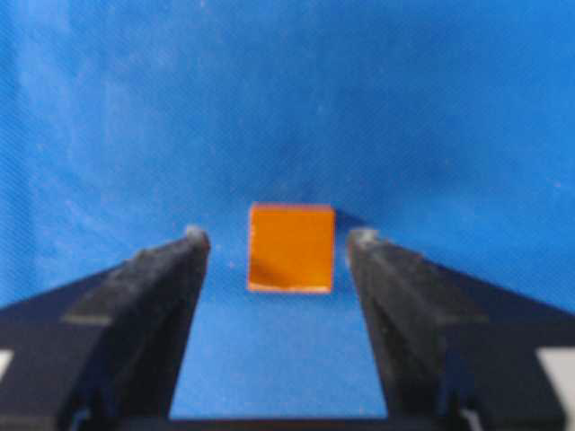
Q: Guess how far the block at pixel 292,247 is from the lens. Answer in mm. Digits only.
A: 177
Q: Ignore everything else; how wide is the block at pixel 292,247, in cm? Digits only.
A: 2.5
